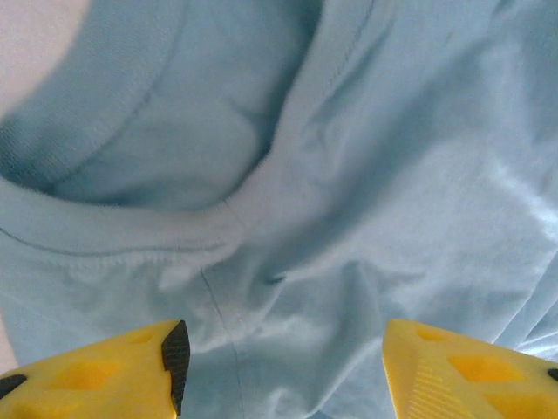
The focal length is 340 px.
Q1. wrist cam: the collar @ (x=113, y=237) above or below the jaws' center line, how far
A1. up 0.2 in

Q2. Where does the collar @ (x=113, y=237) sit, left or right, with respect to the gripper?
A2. left

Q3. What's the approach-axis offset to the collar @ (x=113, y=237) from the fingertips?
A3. 1.8 in

